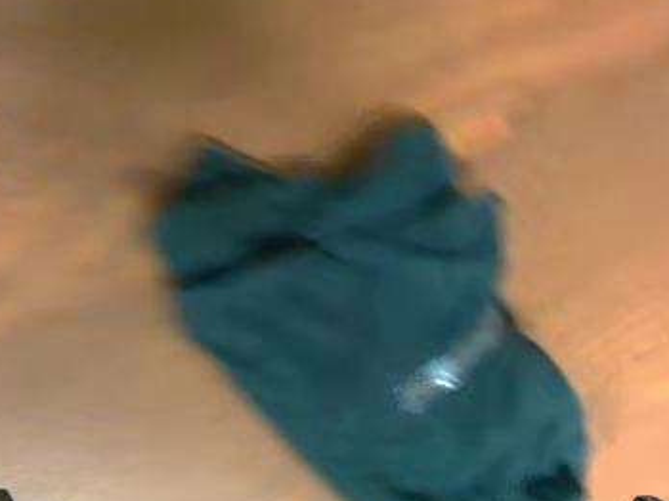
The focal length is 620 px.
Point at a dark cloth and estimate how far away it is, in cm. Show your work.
Position in the image: (333, 270)
Endpoints: (282, 435), (498, 240)
Span in the image = √((498 − 282)² + (435 − 240)²) = 291 px
Real span ≈ 14.7 cm
Depth = focal length × real span ÷ span in the image = 620 × 14.7 ÷ 291 = 31.3 cm
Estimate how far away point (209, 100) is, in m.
0.280
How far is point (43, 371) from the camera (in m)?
0.254
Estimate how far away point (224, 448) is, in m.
0.277
